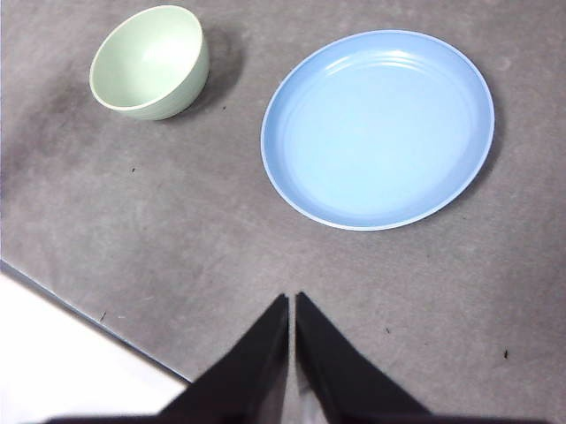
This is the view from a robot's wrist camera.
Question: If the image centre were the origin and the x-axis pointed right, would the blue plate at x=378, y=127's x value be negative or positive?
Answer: Positive.

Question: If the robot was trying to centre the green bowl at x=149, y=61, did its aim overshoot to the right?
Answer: Yes.

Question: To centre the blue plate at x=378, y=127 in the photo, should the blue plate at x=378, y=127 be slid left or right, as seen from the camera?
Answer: Left.

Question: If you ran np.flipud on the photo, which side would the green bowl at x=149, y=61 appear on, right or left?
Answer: Left.

